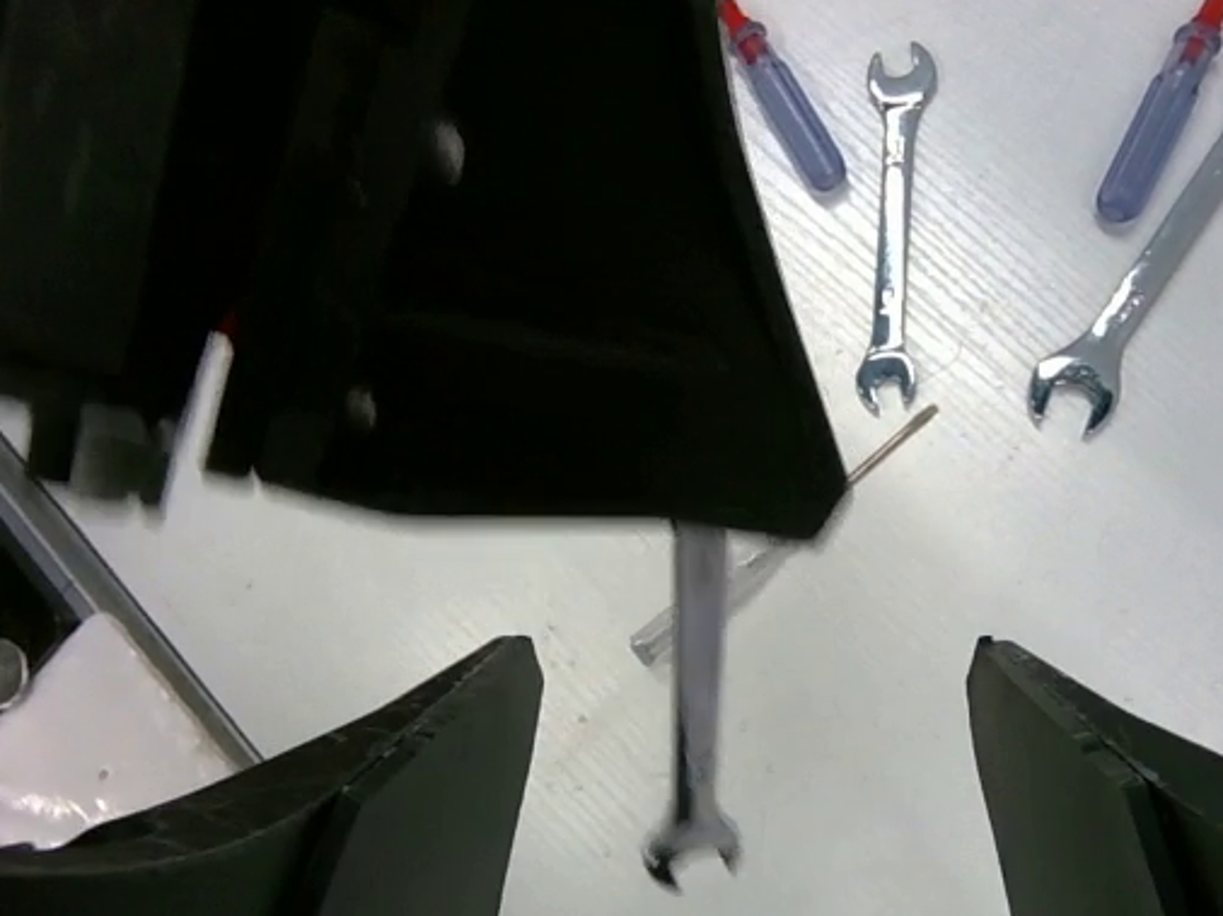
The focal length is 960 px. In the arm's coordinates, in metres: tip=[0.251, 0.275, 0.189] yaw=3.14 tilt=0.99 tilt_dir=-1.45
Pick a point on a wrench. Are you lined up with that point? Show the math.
Wrench: at (897, 95)
Where the gripper would land, going straight down: (857, 650)
Offset right in the image ≈ 0.020 m
Offset up in the image ≈ 0.200 m
Image right, in the arm's axes = (cos(yaw), sin(yaw)) = (cos(3.14), sin(3.14)) = (-1.000, 0.002)
Image up, in the arm's axes = (-sin(yaw), cos(yaw)) = (-0.002, -1.000)
Move = offset right × image right + offset up × image up = 0.020 × (-1.000, 0.002) + 0.200 × (-0.002, -1.000) = (-0.020, -0.200) m
Goal = tip + move = (0.251, 0.275) + (-0.020, -0.200) = (0.231, 0.075) m
Distance to move = √((-0.020)² + (-0.200)²) = 0.201 m
Lined up (within 0.02 m)? 0.201 ≥ 0.02, so no
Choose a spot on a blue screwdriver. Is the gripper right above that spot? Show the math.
Blue screwdriver: at (1161, 117)
Where the gripper would land, going straight down: (857, 650)
Offset right in the image ≈ 0.108 m
Offset up in the image ≈ 0.178 m
Image right, in the arm's axes = (cos(yaw), sin(yaw)) = (cos(3.14), sin(3.14)) = (-1.000, 0.002)
Image up, in the arm's axes = (-sin(yaw), cos(yaw)) = (-0.002, -1.000)
Move = offset right × image right + offset up × image up = 0.108 × (-1.000, 0.002) + 0.178 × (-0.002, -1.000) = (-0.108, -0.178) m
Goal = tip + move = (0.251, 0.275) + (-0.108, -0.178) = (0.143, 0.097) m
Distance to move = √((-0.108)² + (-0.178)²) = 0.208 m
Lined up (within 0.02 m)? 0.208 ≥ 0.02, so no
